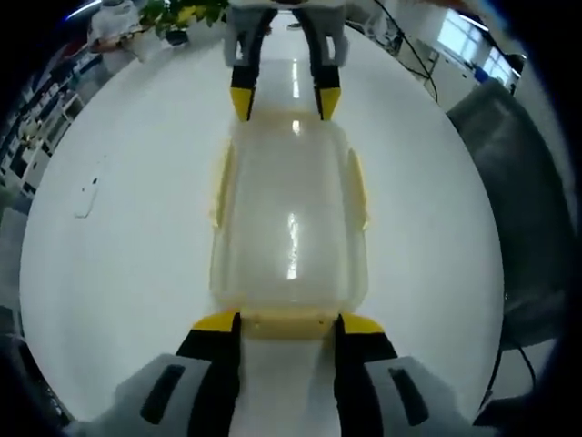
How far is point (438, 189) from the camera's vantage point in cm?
16.3

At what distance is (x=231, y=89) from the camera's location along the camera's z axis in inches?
5.44

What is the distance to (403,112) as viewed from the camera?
21.0 cm

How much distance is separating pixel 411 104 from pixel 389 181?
8.02 inches

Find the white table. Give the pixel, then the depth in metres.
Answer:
(136, 273), 0.128 metres

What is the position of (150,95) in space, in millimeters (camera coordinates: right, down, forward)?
(-273, -257, 236)

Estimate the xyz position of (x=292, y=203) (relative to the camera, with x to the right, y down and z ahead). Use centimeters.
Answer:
(0.3, -1.7, 14.9)

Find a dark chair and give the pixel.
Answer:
(509, 183)

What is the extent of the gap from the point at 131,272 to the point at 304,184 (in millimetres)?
177

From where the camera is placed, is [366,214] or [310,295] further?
[366,214]

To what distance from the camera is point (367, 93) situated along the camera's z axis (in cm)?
22.2

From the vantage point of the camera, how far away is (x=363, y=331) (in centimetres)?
8.0

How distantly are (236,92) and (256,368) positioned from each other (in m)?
0.228

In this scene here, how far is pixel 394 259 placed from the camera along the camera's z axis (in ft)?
0.452

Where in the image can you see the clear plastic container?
(289, 218)

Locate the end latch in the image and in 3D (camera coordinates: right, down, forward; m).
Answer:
[289,320], at (0.001, 0.059, 0.109)

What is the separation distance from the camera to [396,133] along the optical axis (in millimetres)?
190

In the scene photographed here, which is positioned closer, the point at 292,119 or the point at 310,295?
the point at 310,295

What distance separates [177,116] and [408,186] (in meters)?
0.295

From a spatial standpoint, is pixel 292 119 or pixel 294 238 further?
pixel 292 119

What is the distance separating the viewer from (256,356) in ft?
0.366
